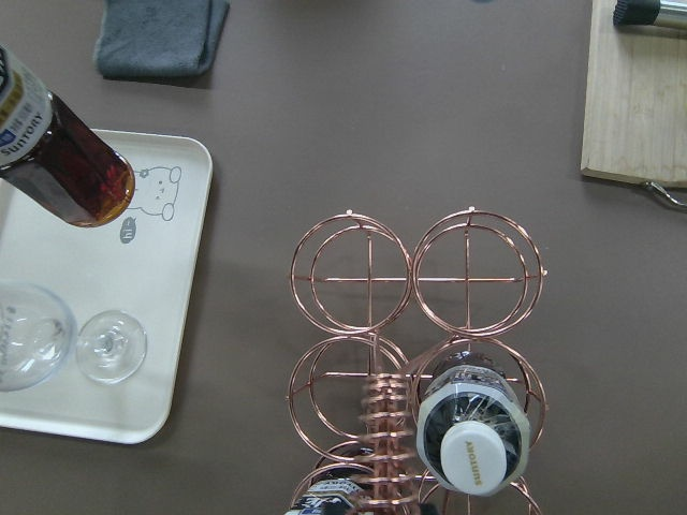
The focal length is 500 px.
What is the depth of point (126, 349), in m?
0.481
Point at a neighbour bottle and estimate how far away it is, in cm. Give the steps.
Pixel: (54, 158)
Edge pixels: (11, 183), (74, 114)
Size in the image = sqrt((74 - 11)^2 + (183 - 114)^2) = 93 px
True size: about 5.6 cm
Depth = focal length * true size / size in the image = 500 * 5.6 / 93 = 30.1 cm
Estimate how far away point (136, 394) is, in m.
0.474
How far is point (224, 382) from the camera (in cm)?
47.5
